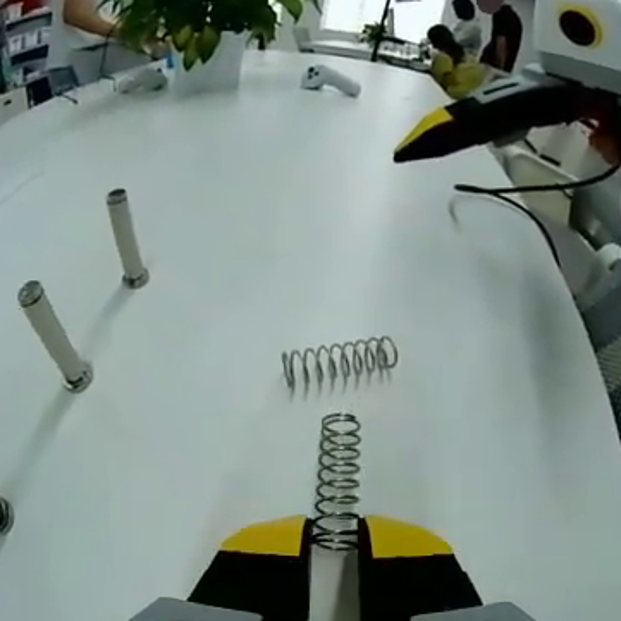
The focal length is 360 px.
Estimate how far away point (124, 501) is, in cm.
11.5
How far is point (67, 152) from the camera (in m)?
0.322
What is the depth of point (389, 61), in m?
2.267
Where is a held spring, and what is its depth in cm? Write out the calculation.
Location: (338, 470)
Edges: (317, 481), (360, 483)
Size in the image = √((360 - 317)² + (483 - 481)²) = 43 px
Physical size ≈ 1.7 cm
Depth = focal length · physical size / size in the image = 360 · 1.7 / 43 = 14.2 cm
